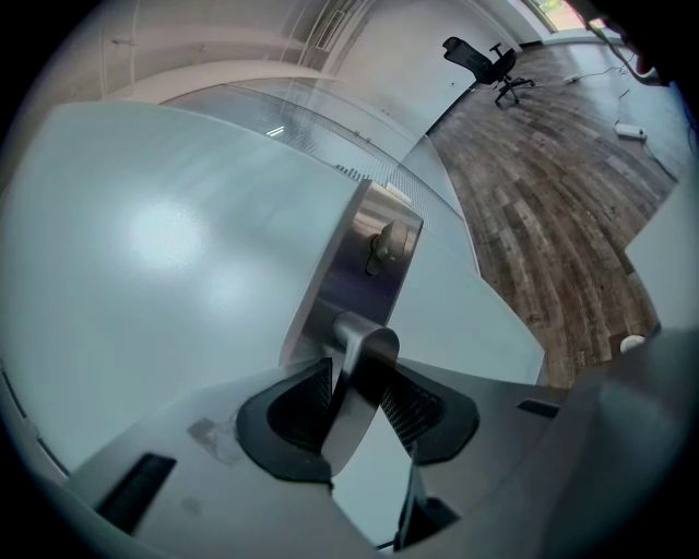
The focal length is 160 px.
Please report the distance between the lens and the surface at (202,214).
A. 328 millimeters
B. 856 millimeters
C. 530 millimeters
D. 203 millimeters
A.
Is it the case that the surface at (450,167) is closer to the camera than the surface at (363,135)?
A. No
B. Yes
A.
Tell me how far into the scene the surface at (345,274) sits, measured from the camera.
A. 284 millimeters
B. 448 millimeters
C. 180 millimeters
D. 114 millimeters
D.
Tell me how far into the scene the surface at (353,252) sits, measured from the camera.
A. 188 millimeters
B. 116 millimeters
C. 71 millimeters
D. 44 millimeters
B.
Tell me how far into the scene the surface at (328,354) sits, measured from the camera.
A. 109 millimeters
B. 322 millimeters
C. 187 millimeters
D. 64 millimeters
A.
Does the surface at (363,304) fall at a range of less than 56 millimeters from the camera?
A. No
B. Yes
A.
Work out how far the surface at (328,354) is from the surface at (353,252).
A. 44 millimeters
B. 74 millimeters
B.
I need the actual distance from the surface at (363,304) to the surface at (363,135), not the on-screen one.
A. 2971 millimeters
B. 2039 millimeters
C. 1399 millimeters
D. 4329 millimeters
C.
